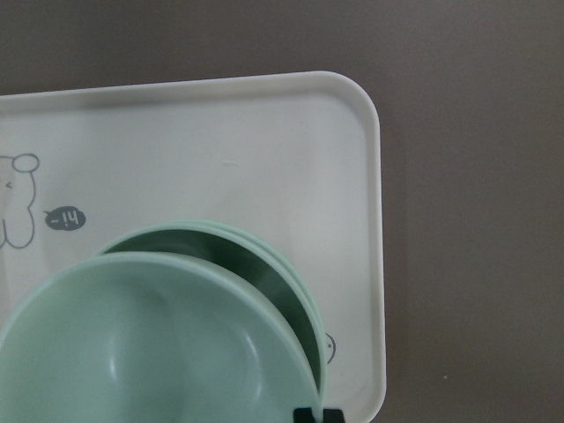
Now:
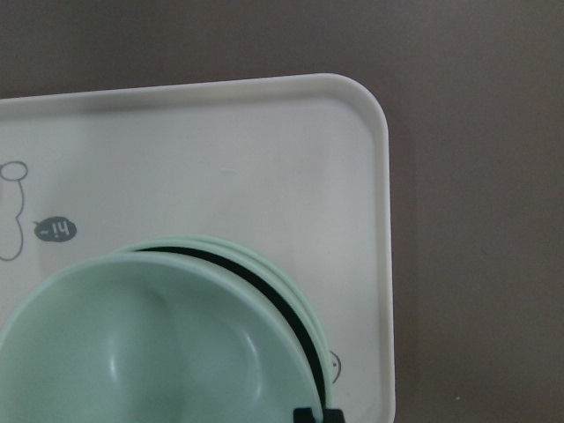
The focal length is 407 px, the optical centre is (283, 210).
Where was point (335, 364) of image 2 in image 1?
[330, 345]
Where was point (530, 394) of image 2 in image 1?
[513, 373]
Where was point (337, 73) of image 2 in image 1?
[332, 71]
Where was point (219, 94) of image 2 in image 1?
[221, 90]
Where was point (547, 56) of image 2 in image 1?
[529, 55]
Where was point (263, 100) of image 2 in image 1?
[261, 96]
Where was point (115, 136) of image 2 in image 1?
[121, 130]
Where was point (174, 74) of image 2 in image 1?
[178, 71]
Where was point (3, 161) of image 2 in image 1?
[15, 154]
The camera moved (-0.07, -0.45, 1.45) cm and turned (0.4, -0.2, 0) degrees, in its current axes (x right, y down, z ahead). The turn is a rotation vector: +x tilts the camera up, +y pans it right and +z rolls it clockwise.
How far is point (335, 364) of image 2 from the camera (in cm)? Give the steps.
Same point in image 1: (330, 345)
Lens distortion: small
Without the rotation = (330, 345) rotated by (-0.4, 0.2, 0) degrees = (332, 348)
Parallax in y = 348 - 364 = -16 px
Pixels from centre = 348 - 210 = 138 px
Depth = (focal length * move down - pixels from centre * move ahead) / parallax = (407 * (-0.45) - 138 * 1.45) / (-16) = (-183.15 - 200.1) / (-16) = -383.25 / (-16) = 24.0 cm
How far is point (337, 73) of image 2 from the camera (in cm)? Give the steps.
Same point in image 1: (332, 71)
Lens distortion: small
Without the rotation = (332, 71) rotated by (-0.4, 0.2, 0) degrees = (333, 74)
Parallax in x = 333 - 337 = -4 px, too small to triangulate
Estimated depth ~ 22.8 cm
